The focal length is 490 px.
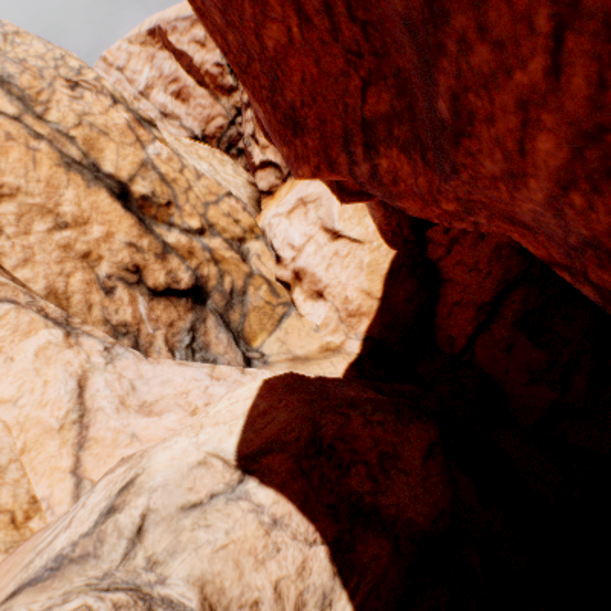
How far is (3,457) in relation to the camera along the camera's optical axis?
10001 millimetres

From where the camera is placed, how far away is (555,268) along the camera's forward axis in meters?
2.90

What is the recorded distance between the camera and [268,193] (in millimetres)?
28267

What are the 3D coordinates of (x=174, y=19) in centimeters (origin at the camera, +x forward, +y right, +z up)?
(3425, -940, 2023)

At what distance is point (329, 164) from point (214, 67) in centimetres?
3440

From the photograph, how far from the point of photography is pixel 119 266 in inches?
726

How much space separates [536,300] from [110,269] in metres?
15.8

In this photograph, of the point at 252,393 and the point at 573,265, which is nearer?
the point at 573,265

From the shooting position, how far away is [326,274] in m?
22.5

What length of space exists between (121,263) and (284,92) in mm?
16482

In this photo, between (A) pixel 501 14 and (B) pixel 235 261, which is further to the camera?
(B) pixel 235 261

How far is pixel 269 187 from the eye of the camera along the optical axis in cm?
2827

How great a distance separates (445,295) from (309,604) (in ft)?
54.8

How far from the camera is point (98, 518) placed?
546 cm

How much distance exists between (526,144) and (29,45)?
2782cm

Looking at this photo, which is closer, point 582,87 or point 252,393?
point 582,87

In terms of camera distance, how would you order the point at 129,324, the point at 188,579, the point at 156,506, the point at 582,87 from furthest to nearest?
the point at 129,324 → the point at 156,506 → the point at 188,579 → the point at 582,87

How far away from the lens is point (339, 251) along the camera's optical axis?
873 inches

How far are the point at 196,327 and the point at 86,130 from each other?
31.1 feet

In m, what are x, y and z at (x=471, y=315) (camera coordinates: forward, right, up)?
(20.11, 6.28, -0.42)

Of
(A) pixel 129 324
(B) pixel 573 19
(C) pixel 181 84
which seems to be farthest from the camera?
(C) pixel 181 84

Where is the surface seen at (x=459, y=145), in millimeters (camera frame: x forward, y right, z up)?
(2380, 681, 727)

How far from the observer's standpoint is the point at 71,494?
9.73 meters
